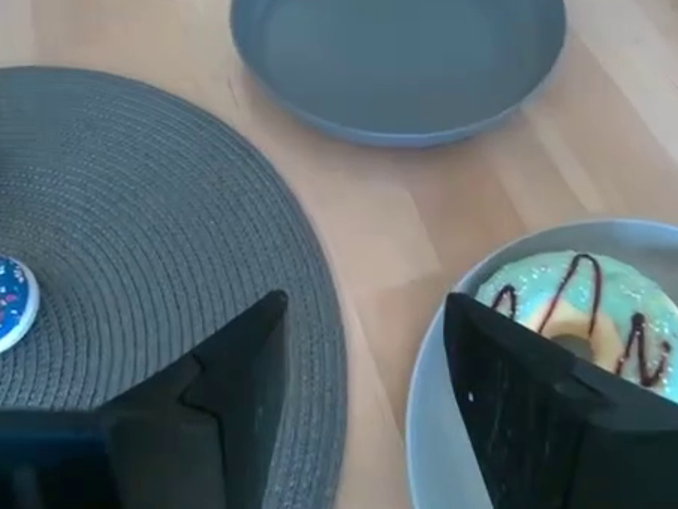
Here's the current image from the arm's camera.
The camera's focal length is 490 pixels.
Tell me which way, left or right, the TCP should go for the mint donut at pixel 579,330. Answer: right
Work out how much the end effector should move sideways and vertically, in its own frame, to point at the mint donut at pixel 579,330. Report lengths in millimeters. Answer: right by 87, down by 41
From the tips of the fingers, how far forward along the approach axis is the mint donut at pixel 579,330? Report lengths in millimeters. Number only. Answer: 67
